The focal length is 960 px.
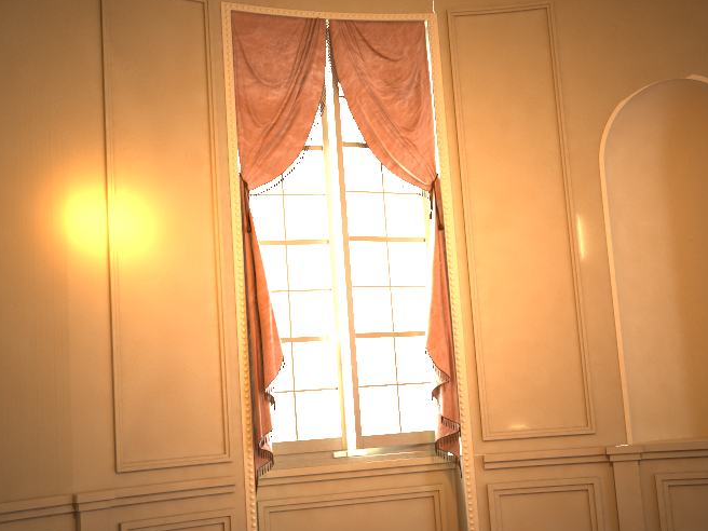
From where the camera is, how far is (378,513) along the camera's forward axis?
5980 mm

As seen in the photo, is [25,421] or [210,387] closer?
[25,421]

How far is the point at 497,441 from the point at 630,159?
82.4 inches

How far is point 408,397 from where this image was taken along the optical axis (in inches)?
240

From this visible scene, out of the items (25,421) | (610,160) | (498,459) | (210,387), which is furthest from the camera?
(610,160)

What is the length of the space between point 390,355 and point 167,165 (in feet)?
5.98

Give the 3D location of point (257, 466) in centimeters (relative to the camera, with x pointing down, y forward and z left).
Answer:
(119, 564, 57)

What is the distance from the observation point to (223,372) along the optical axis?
555cm

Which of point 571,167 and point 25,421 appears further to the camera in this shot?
point 571,167

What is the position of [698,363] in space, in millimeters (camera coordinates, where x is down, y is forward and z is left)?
(636, 6196, -2245)

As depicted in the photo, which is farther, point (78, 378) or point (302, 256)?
point (302, 256)

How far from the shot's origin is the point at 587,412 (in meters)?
5.89

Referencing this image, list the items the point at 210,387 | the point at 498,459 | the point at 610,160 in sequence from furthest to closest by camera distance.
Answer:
the point at 610,160, the point at 498,459, the point at 210,387

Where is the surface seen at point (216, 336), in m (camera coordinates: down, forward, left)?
(0.41, 5.58, 0.80)

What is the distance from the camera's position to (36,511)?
15.6 feet

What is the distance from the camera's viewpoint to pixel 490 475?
5898mm

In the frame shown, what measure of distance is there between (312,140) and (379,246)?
82 cm

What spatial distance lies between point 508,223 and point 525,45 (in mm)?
1194

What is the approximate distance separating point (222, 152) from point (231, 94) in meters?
0.38

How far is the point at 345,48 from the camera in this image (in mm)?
6218

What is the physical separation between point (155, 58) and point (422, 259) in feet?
6.91

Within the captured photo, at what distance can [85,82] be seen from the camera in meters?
5.36

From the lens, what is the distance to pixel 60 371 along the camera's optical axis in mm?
4982
